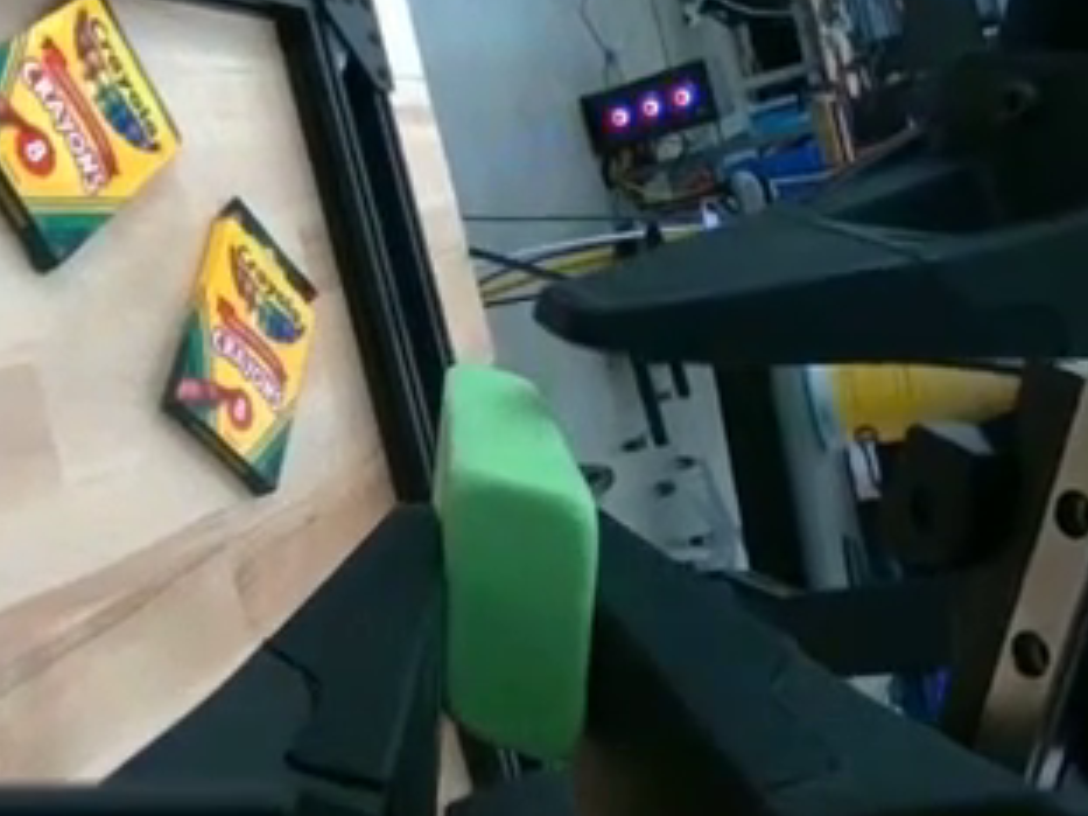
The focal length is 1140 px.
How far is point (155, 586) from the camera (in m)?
0.411
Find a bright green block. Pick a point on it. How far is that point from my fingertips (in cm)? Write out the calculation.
Where the fingertips would meet: at (493, 552), depth ≈ 11.0 cm
Bright green block: at (512, 488), depth ≈ 8.6 cm
Ahead = object depth - fingertip depth = 8.6 - 11.0 = -2.4 cm
Right of the fingertips ≈ -0.1 cm
Down from the fingertips ≈ -0.9 cm
Distance = √(ahead² + right² + down²) = √((-2.4)² + (-0.1)² + (-0.9)²) = 2.6 cm
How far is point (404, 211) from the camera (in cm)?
62.3
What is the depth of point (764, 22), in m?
5.637
